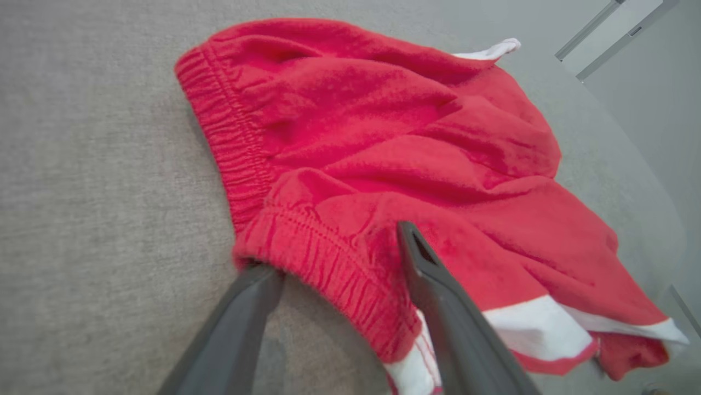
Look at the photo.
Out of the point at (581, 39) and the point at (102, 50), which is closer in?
point at (102, 50)

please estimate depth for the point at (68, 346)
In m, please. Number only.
0.080

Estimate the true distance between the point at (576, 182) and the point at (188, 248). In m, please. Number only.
0.354

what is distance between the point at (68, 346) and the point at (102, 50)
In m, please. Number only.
0.136

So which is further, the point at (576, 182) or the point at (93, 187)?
point at (576, 182)

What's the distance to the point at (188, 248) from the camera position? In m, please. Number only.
0.105

